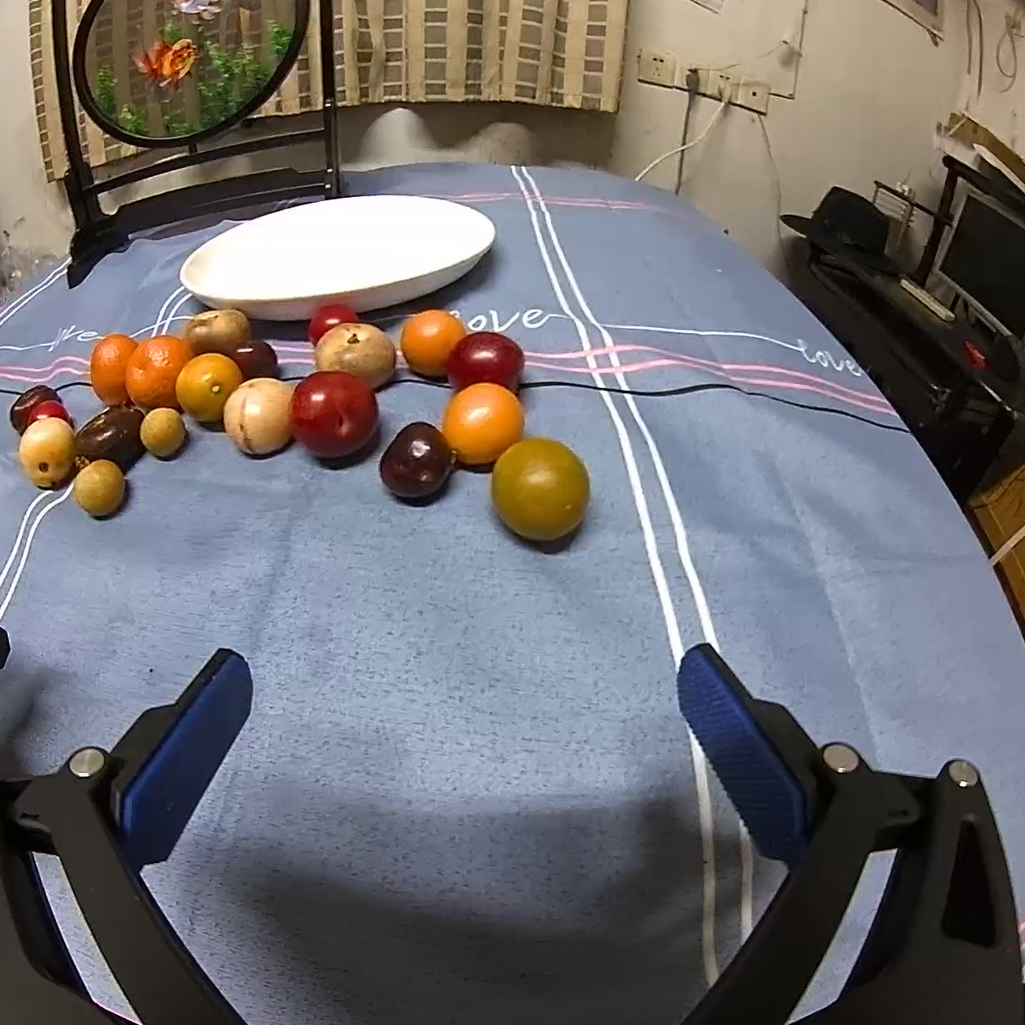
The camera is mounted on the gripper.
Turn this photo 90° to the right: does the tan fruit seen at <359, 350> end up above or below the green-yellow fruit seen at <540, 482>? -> above
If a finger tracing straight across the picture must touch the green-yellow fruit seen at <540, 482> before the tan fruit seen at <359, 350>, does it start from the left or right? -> right
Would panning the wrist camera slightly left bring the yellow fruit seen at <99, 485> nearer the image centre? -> yes
